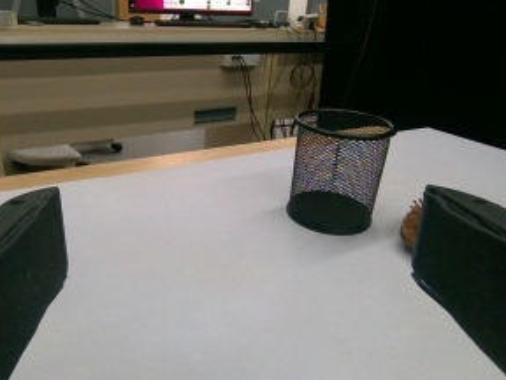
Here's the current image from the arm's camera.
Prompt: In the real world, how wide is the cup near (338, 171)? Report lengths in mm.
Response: Approximately 77mm.

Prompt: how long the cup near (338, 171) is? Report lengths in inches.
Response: Approximately 4.9in.

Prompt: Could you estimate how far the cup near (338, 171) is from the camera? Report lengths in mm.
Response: Approximately 329mm.

